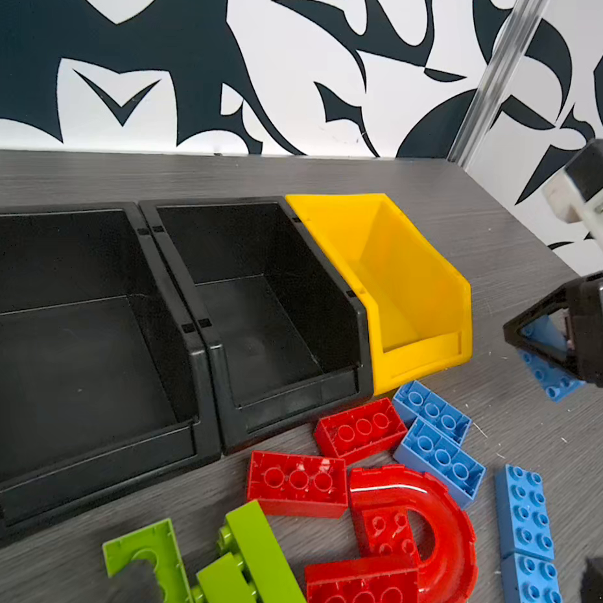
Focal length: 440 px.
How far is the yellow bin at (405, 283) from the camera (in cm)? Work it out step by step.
Actual span: about 18.9 cm
Opposite edges: (357, 195), (437, 372)
Span in the image = sqrt((437 - 357)^2 + (372 - 195)^2) = 194 px
Depth = focal length * actual span / span in the image = 440 * 18.9 / 194 = 42.9 cm
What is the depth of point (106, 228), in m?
0.32
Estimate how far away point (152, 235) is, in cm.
30.3
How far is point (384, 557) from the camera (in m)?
0.27
